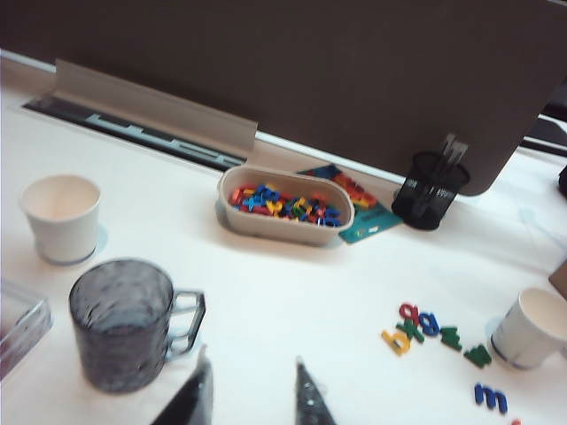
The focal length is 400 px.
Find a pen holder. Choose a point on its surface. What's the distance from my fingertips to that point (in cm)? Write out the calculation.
Where the fingertips would meet: at (250, 368), depth ≈ 9.6 cm
Pen holder: at (430, 190), depth ≈ 61.6 cm
Forward = object depth - fingertip depth = 61.6 - 9.6 = 52.0 cm
Right of the fingertips ≈ 22.5 cm
Down from the fingertips ≈ -6.8 cm
Total distance = sqrt(forward^2 + right^2 + down^2) = sqrt(52.0^2 + 22.5^2 + (-6.8)^2) = 57.1 cm
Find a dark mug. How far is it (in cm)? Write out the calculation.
Pixel: (120, 323)
Opposite edges: (127, 258), (152, 382)
Apparent span = sqrt((152 - 127)^2 + (382 - 258)^2) = 126 px
Physical span ≈ 11.5 cm
Distance = focal length * physical span / apparent span = 400 * 11.5 / 126 = 36.5 cm
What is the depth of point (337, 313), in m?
0.477
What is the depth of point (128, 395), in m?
0.354
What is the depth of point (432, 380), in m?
0.438
